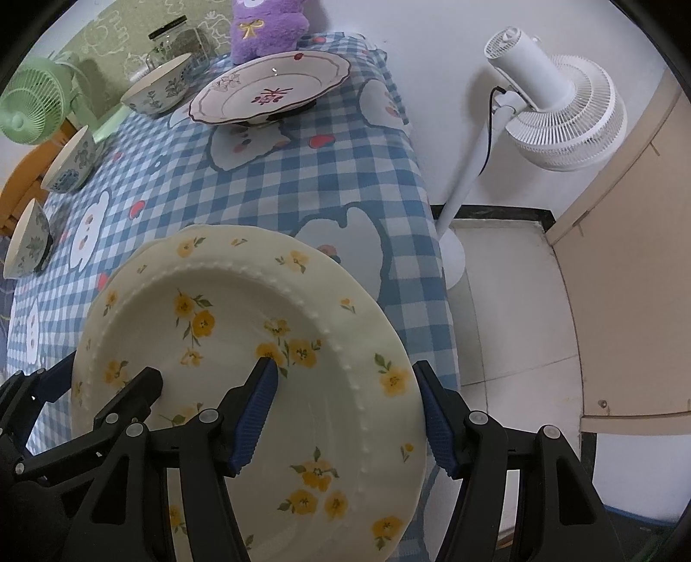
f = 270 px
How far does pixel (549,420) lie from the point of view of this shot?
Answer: Approx. 71.3 centimeters.
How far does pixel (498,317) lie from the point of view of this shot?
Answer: Approx. 86.2 centimeters.
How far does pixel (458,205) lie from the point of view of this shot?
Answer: Approx. 63.1 centimeters.
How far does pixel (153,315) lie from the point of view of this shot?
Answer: Approx. 12.2 centimeters.
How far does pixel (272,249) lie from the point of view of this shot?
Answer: Approx. 11.9 centimeters.
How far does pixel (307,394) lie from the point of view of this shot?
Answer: Approx. 11.2 centimeters.
